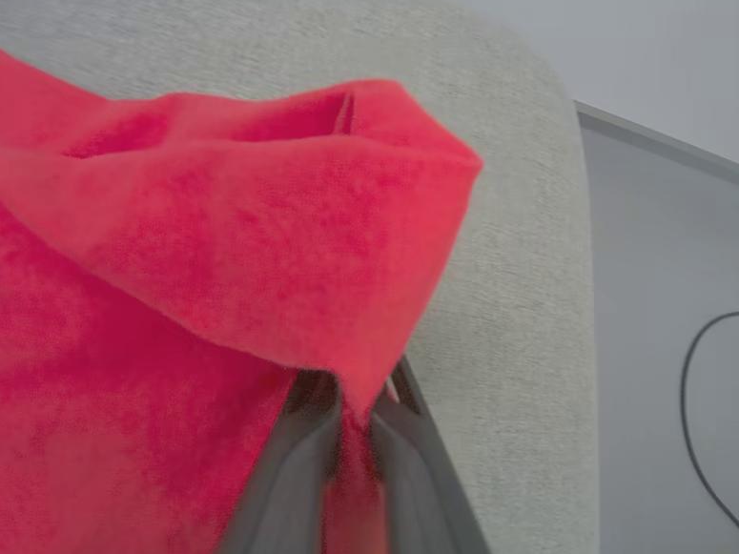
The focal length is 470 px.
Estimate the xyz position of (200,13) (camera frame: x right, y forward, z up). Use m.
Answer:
(-0.091, 0.253, 0.142)

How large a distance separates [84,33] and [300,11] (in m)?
0.118

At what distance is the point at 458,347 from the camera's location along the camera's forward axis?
0.240 metres

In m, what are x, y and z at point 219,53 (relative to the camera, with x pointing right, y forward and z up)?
(-0.079, 0.247, 0.117)

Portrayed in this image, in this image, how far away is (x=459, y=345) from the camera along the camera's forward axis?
0.240 m

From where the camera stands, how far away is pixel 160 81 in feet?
0.746

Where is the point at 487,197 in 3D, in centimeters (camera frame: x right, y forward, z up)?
(6.7, 27.4, 4.5)

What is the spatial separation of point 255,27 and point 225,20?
0.016 m

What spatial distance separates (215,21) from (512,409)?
0.259 metres

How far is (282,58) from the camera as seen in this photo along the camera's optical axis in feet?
0.853

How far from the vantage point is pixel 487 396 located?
0.238 m

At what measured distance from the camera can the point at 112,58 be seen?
0.224 m

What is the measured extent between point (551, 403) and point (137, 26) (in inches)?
11.40

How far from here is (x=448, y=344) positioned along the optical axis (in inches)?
9.35

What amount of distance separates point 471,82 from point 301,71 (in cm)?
10.1

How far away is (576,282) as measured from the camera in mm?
286

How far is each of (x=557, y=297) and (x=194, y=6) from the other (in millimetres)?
260

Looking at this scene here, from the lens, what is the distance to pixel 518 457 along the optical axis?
231mm
